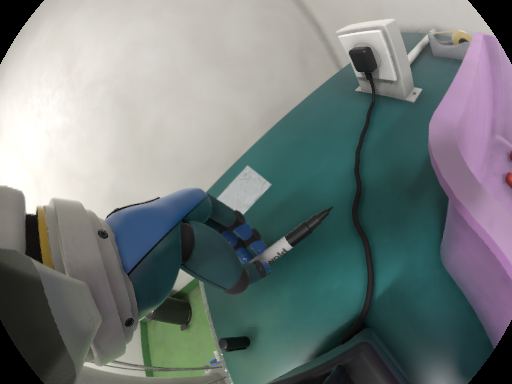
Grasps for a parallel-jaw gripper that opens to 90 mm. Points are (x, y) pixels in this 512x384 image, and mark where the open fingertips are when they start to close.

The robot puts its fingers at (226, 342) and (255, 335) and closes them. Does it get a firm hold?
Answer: Yes

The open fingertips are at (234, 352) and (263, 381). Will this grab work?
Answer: No

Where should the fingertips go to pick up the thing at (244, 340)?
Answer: [[238, 328], [244, 358]]

